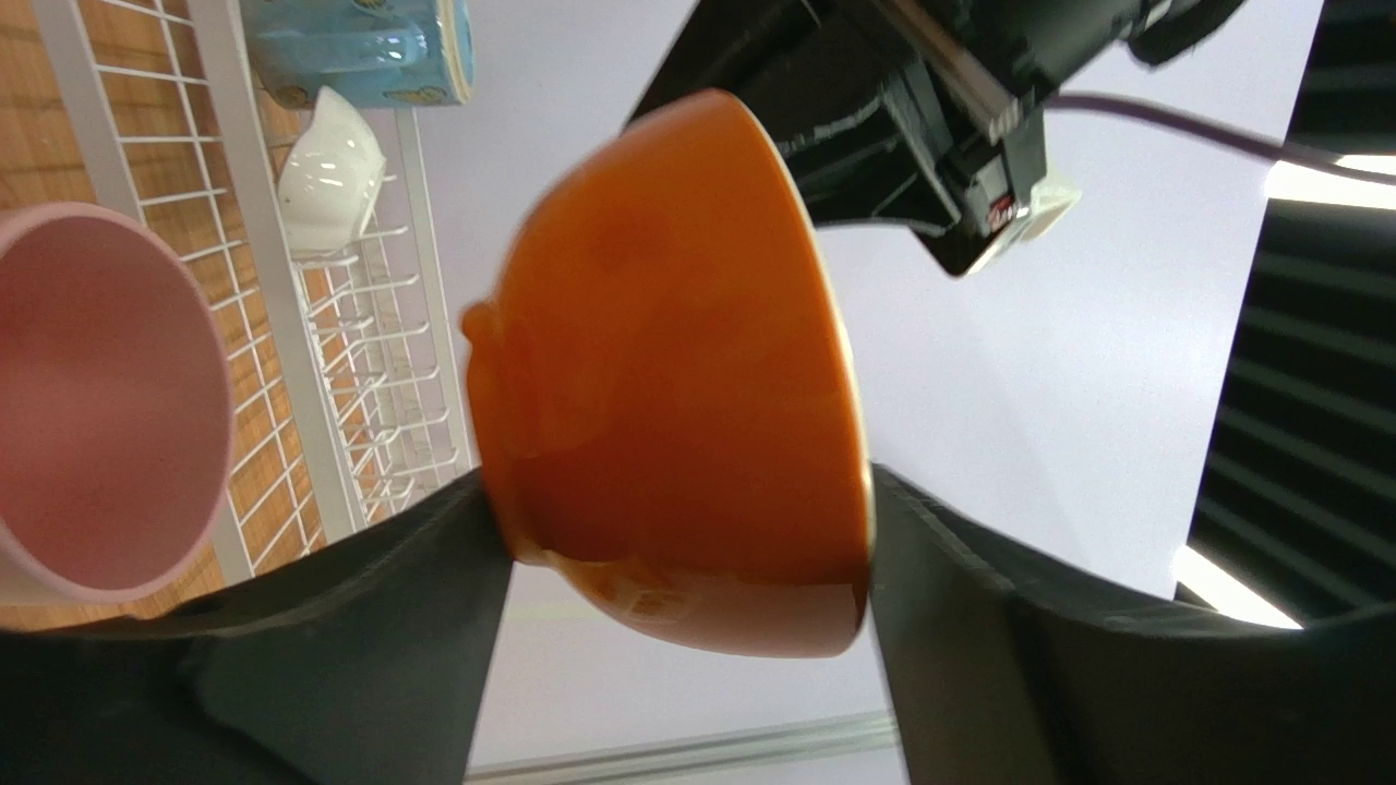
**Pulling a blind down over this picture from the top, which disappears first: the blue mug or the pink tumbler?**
the blue mug

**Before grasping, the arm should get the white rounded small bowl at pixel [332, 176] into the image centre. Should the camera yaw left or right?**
left

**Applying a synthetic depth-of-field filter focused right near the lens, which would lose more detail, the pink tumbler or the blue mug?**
the blue mug

